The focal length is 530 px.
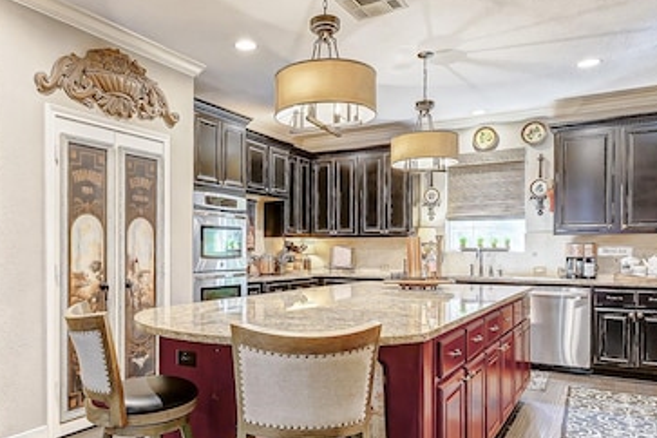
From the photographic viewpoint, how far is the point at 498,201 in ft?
21.6

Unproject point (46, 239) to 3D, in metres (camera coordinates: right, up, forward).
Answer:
(-1.85, -0.14, 3.27)

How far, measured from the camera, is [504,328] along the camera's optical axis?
345cm

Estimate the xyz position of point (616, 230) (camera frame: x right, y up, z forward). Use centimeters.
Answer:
(296, -15, 581)

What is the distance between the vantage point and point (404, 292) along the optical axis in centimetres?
372

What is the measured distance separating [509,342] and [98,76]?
11.1 feet

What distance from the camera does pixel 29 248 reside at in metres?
3.18

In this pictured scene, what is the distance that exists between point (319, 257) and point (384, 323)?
18.1ft

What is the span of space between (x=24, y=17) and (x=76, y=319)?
7.61 ft

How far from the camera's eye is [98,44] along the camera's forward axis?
3.74 m

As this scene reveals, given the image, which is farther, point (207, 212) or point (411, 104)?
point (411, 104)

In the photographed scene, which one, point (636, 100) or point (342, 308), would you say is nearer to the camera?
point (342, 308)

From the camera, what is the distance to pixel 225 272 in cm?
497

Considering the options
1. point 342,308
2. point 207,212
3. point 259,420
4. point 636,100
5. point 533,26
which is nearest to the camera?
point 259,420

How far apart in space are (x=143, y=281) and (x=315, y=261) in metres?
3.84

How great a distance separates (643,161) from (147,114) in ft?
16.0

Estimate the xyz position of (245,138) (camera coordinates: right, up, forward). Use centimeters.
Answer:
(-91, 85, 564)

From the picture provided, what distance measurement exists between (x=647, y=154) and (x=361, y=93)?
446cm

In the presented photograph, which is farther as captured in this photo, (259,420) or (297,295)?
(297,295)

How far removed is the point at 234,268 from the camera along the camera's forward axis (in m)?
5.11

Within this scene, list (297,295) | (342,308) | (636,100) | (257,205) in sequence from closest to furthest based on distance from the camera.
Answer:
1. (342,308)
2. (297,295)
3. (636,100)
4. (257,205)

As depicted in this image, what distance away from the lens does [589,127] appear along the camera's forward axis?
5962 mm

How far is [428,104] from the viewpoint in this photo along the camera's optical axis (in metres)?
4.52
